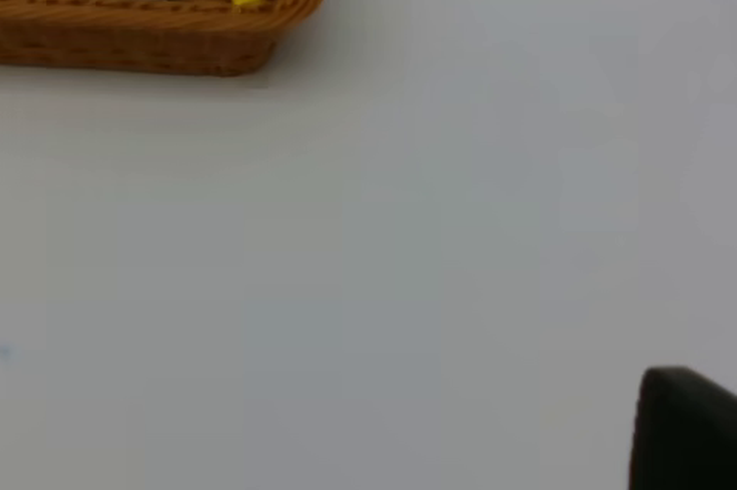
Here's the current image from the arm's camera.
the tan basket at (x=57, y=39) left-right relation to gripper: left
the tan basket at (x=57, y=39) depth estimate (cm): 52.0
